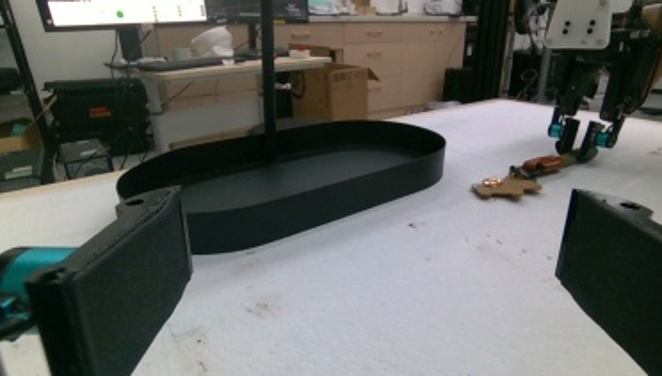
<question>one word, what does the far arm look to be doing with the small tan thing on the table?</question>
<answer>Grasping</answer>
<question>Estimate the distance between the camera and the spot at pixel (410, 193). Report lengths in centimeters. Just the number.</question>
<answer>33.1</answer>
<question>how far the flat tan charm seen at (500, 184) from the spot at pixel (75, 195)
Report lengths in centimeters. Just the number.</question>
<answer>38.1</answer>
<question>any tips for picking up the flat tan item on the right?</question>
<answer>Grip it gently by the narrow strap end and lift slowly so it doesn't slip.</answer>
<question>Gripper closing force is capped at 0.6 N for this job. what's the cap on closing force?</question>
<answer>The closing force is capped at 0.6 N.</answer>
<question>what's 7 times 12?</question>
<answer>7 times 12 is 84.</answer>
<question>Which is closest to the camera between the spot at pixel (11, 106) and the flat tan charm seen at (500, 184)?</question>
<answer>flat tan charm seen at (500, 184)</answer>
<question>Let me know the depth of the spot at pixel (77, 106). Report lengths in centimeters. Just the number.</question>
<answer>238.4</answer>
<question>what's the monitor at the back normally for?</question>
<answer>Displaying a computer's screen</answer>
